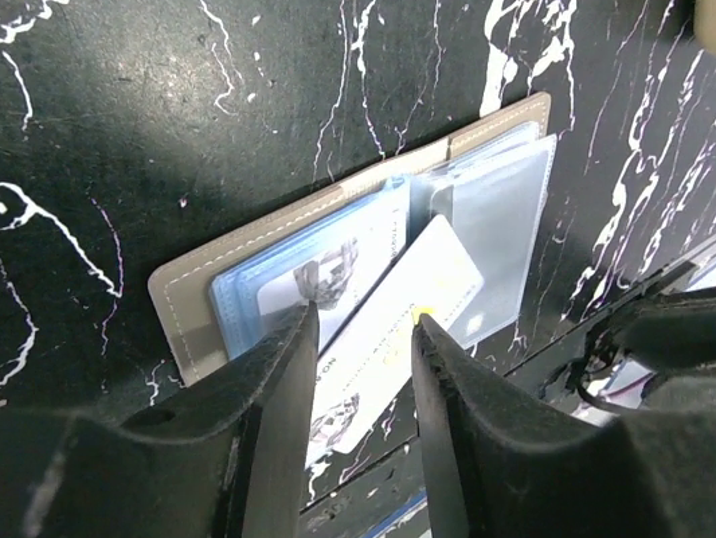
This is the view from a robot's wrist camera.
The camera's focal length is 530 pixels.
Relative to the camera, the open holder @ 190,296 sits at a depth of 13.7 cm.
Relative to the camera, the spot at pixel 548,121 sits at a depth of 21.2 cm.
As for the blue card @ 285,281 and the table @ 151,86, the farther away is the blue card.
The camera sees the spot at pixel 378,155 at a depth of 15.8 cm.
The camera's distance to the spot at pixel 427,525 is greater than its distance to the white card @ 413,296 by 18.5 cm.
